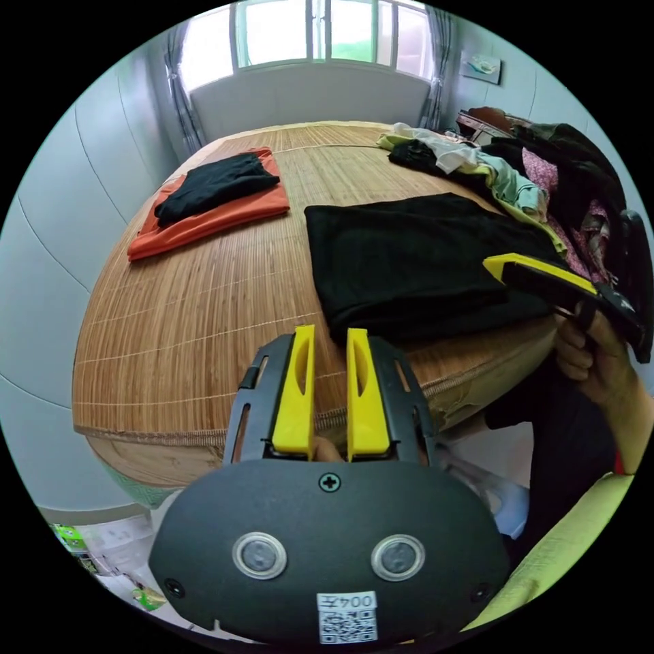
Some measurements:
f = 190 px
From the camera's point of view, which is nearer: point (434, 331) or point (444, 232)? Use a full sentence. Of point (434, 331) and point (444, 232), the shallower in depth is point (434, 331).
camera to point (193, 216) distance pls
Tell me briefly. Point (193, 216) appears at a camera distance of 10.2 inches.
how far away is point (372, 259) from the camera in this shot
Tell me briefly. The picture puts point (372, 259) at a depth of 8.4 inches.
Please report the distance between the lens and point (177, 332). Tell me briefly. The camera sees point (177, 332) at a depth of 7.4 inches.
What's the camera depth reading for point (157, 351)? Use a full sentence. The distance between the camera and point (157, 351) comes out to 6.9 inches.
Is point (349, 276) at less than 6 inches from the camera? Answer yes or no. No.
